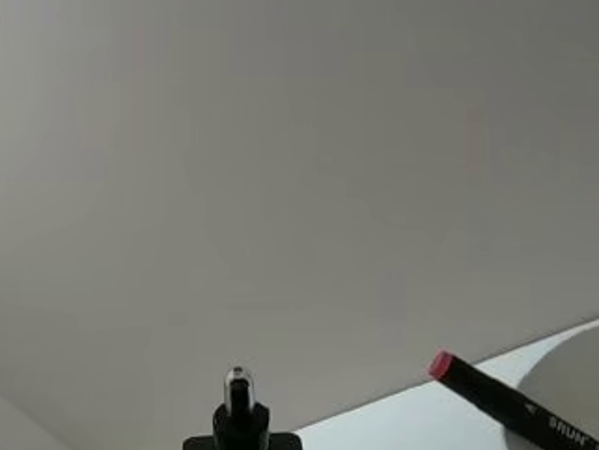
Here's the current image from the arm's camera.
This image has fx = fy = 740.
Input: Okay, the surface at (514, 114) versus the surface at (103, 109): which one's closer to the camera?
Output: the surface at (514, 114)
Input: distance from the surface at (41, 232) to the surface at (103, 109)?
Output: 7.5 inches
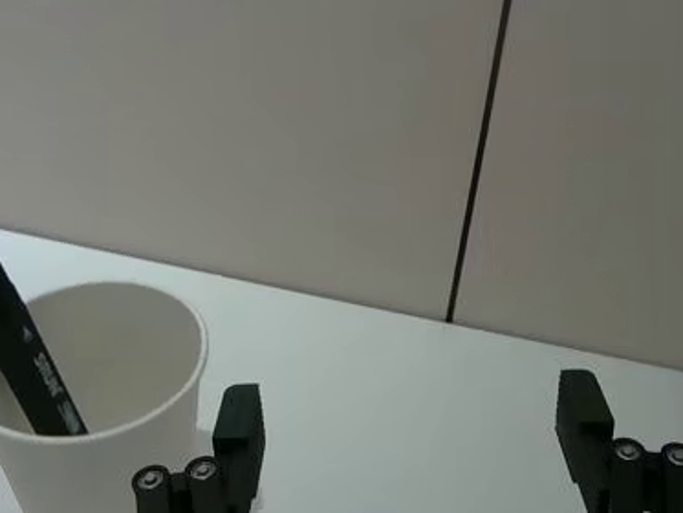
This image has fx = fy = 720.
Input: Okay, the pen at (2, 325) versus the surface at (10, 112): which one's closer to the camera?
Output: the pen at (2, 325)
Input: distance from the surface at (533, 180) to the surface at (531, 207)?
Output: 0.7 inches
